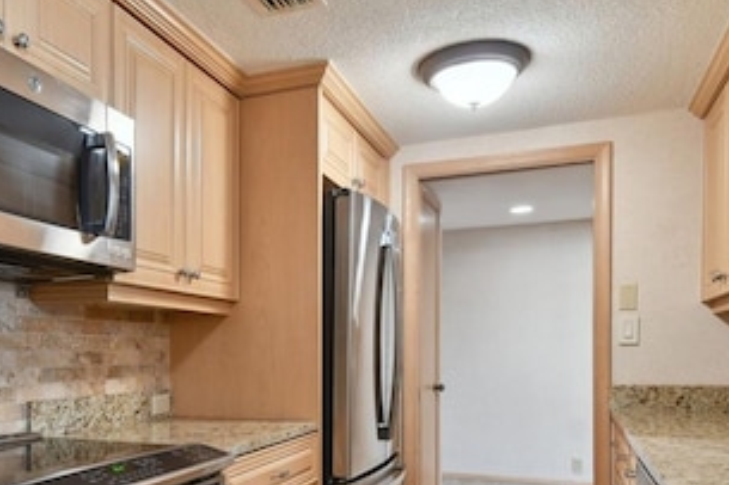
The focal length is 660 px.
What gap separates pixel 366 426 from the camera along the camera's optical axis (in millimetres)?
2521

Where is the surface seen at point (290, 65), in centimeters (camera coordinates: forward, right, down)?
(252, -29, -62)

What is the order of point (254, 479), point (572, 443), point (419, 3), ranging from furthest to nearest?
point (572, 443), point (419, 3), point (254, 479)

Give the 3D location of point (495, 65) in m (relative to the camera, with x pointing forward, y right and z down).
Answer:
(2.44, 0.43, -0.58)

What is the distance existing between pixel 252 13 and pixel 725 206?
1.82 meters

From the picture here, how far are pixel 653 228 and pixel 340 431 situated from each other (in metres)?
1.69

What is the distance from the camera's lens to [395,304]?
2.93 meters

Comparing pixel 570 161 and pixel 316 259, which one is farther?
pixel 570 161

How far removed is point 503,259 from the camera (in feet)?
18.2

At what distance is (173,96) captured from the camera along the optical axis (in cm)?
217

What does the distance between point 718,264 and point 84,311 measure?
2.34 metres

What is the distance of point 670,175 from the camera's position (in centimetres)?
313

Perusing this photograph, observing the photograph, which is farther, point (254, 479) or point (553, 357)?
point (553, 357)

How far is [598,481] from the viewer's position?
123 inches

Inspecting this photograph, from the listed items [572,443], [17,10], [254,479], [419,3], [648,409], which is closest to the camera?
[17,10]

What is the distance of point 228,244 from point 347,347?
0.58 m

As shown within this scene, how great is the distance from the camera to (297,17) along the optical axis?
86.2 inches

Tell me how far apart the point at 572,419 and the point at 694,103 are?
293 centimetres

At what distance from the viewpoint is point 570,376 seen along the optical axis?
17.3ft

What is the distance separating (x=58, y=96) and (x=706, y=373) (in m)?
2.72

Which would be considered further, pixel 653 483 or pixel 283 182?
pixel 283 182

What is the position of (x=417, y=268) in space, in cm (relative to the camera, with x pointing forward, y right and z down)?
(343, 25, 15)

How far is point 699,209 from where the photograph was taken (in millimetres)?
3078
